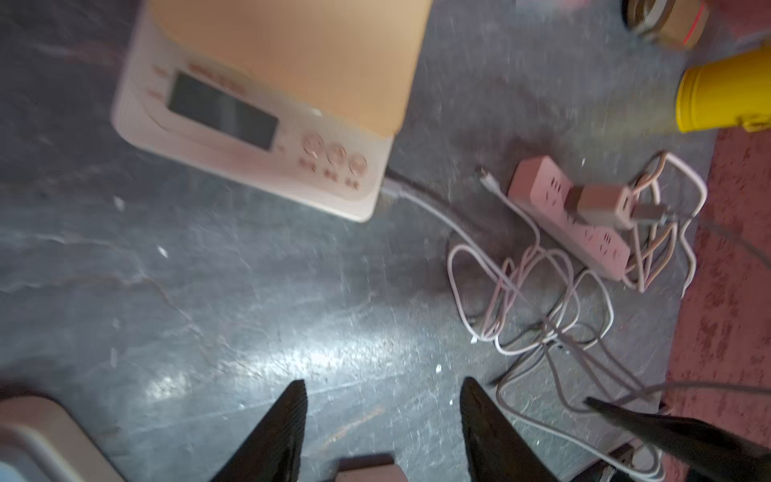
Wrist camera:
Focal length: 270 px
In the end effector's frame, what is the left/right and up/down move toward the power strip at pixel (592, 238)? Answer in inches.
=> Right 9.3 inches, down 1.9 inches
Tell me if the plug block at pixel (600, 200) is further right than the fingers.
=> Yes
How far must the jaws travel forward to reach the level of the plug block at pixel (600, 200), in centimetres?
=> 17.0 centimetres
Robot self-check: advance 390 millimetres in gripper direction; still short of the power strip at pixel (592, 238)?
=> No
